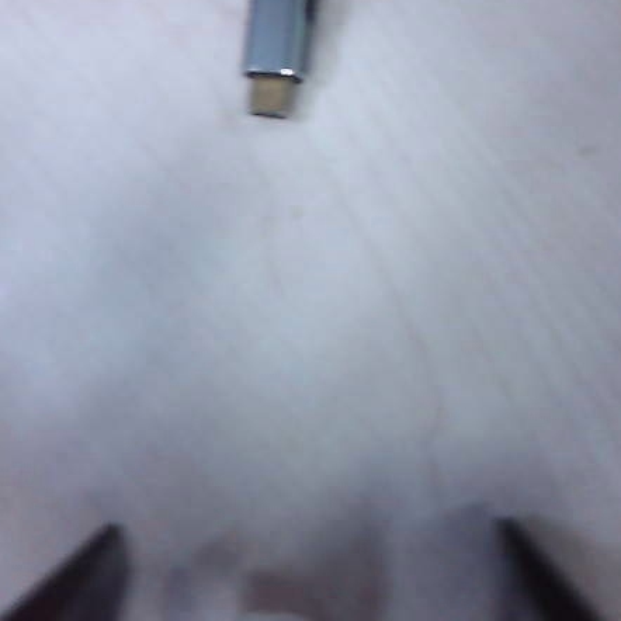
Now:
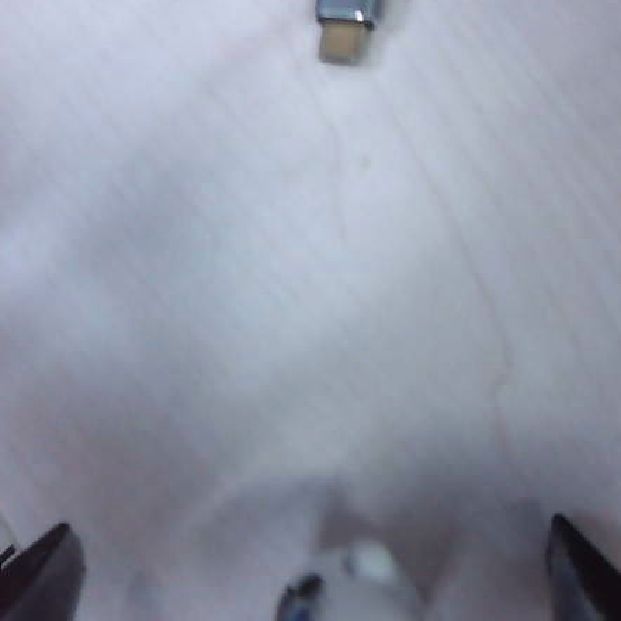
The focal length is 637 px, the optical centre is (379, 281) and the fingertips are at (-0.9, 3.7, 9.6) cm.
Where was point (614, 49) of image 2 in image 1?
[535, 100]
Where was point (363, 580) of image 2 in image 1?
out of view
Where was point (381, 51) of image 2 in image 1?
[310, 103]
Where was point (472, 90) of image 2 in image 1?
[400, 141]
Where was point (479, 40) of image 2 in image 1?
[404, 92]
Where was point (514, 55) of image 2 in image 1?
[439, 106]
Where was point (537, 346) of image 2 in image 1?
[468, 391]
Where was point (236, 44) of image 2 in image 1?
[169, 97]
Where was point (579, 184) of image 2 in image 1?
[504, 231]
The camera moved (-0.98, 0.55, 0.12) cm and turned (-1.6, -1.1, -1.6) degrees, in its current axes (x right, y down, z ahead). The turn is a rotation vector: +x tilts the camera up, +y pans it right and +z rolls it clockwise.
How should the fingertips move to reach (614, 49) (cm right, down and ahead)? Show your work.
Match in image 1: (535, 100)
Lens distortion: small
Without the rotation = (535, 100) rotated by (1.6, 1.1, 1.6) degrees = (555, 84)
Shift in x = 555 - 614 = -59 px
Pixels from centre = 555 - 379 = 176 px
Depth = (focal length * move right - pixels from centre * move ahead) / shift = (637 * (-0.98) - 176 * 0.12) / (-59) = (-624.26 - 21.12) / (-59) = -645.38 / (-59) = 10.9 cm
Right of the camera = (x - centre x) * depth / focal length = (614 - 379) * 10.9 / 637 = 4.0 cm
Down from the camera = (y - centre y) * depth / focal length = (49 - 281) * 10.9 / 637 = -4.0 cm
Offset = (right, down, depth) - fingertips = (4.0, -4.0, 10.9) - (-0.9, 3.7, 9.6) = (4.9, -7.7, 1.3) cm
Would closing now pinch that exact spot? no
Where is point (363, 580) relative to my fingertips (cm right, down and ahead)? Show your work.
Match in image 1: out of view, so can't triangulate
Depth by eye ≈ 10.8 cm
Right of the camera = (x - centre x) * depth / focal length = (363 - 379) * 10.8 / 637 = -0.3 cm
Down from the camera = (y - centre y) * depth / focal length = (580 - 281) * 10.8 / 637 = 5.1 cm
Offset = (right, down, depth) - fingertips = (-0.3, 5.1, 10.8) - (-0.9, 3.7, 9.6) = (0.6, 1.4, 1.2) cm
Would closing now pinch that exact spot? maybe
